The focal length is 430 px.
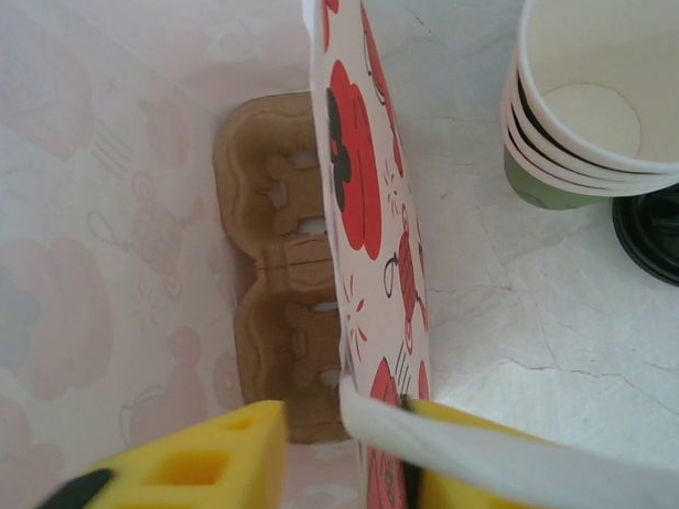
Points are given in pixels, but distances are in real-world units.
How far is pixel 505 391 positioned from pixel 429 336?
6.0 centimetres

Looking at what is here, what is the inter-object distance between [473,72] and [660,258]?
0.548 feet

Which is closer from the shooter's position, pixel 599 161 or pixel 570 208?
pixel 599 161

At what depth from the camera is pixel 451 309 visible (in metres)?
0.294

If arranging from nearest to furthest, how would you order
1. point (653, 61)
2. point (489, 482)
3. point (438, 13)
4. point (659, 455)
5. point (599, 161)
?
point (489, 482)
point (599, 161)
point (653, 61)
point (659, 455)
point (438, 13)

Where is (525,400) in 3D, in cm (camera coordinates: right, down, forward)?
(12.0, 9.5, 27.9)

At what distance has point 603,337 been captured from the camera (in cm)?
27.0

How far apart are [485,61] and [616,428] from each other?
0.832 feet

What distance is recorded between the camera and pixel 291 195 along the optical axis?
12.17 inches

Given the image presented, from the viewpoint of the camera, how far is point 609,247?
27.3cm

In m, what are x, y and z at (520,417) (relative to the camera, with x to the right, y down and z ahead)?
(0.118, 0.106, 0.279)

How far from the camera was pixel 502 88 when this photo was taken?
297 mm

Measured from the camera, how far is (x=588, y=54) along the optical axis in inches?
8.28

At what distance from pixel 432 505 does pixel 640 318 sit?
0.870 ft

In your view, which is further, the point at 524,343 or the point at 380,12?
the point at 380,12

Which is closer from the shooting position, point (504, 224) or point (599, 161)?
point (599, 161)

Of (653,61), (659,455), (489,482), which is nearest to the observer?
(489,482)

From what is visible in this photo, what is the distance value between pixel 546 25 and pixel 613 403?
8.90 inches

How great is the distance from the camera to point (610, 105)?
229mm

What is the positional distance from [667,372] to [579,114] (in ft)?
0.542

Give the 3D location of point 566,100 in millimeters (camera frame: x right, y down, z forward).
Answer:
(123, -83, 235)

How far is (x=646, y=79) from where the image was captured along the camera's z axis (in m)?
0.207

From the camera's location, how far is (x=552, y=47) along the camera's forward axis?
0.626 feet
